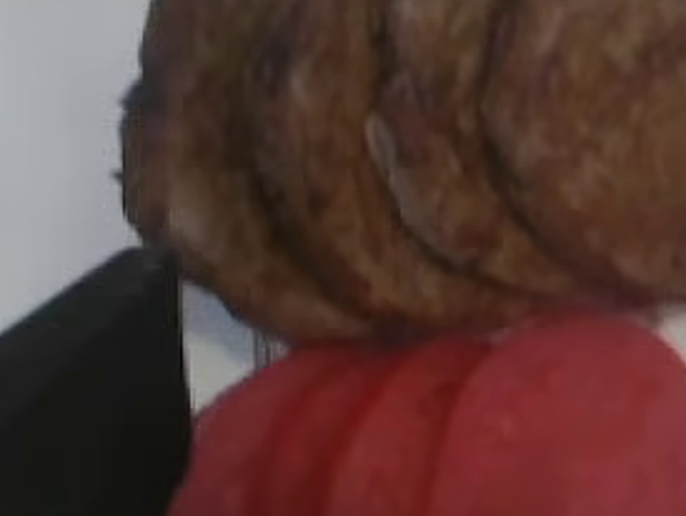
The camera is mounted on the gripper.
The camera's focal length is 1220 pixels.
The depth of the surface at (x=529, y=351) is 26 cm.
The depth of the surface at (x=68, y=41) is 32 cm.
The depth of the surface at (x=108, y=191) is 32 cm.
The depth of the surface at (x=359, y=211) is 24 cm.
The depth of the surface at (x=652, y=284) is 24 cm.
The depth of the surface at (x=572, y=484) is 27 cm.
